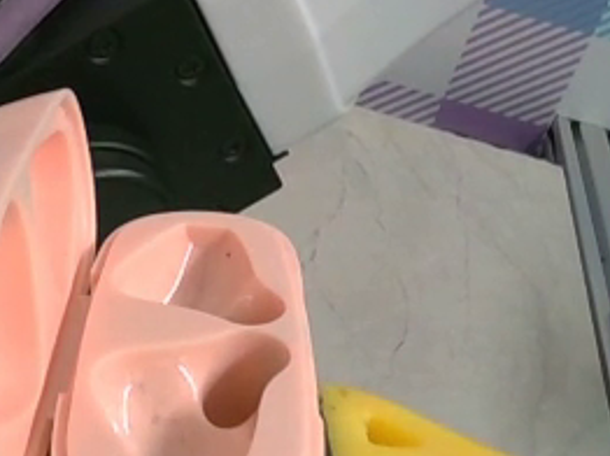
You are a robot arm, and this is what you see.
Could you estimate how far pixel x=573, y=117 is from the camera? 774 mm
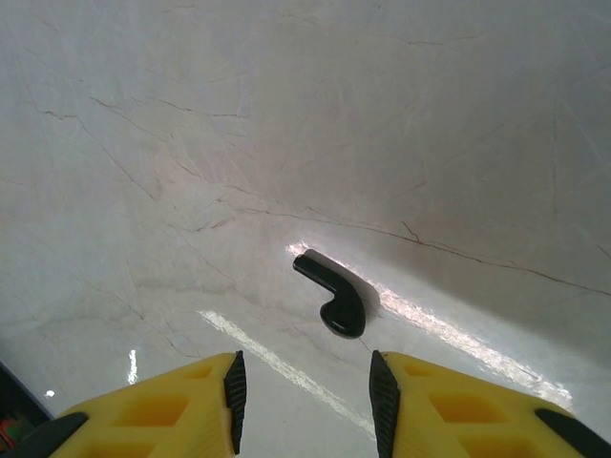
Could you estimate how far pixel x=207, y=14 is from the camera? 127 mm
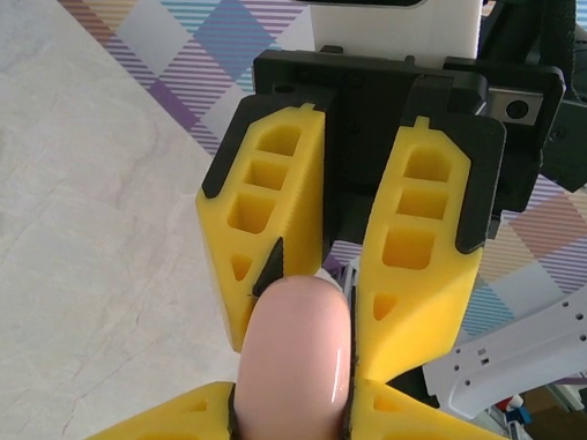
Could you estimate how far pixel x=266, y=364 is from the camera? 73 mm
